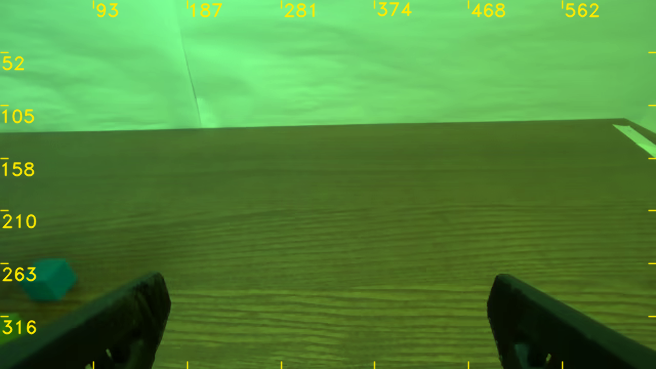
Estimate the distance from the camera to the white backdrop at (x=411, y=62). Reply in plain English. 57.0 centimetres from the camera.
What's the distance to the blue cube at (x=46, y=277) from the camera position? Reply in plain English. It's about 29.7 centimetres away.
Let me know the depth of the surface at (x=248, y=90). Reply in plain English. That's 59.4 centimetres.
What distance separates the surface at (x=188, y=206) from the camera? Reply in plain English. Looks like 42.3 centimetres.
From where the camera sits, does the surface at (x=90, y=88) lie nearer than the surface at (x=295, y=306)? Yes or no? no
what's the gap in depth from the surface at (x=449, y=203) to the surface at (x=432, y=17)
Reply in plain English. That's about 11.4 centimetres.
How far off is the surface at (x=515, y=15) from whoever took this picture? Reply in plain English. I'd estimate 53.2 centimetres.
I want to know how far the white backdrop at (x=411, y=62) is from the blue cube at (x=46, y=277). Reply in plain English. 56.3 centimetres or so.
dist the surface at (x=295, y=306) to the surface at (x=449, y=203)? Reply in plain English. I'd say 23.4 centimetres.
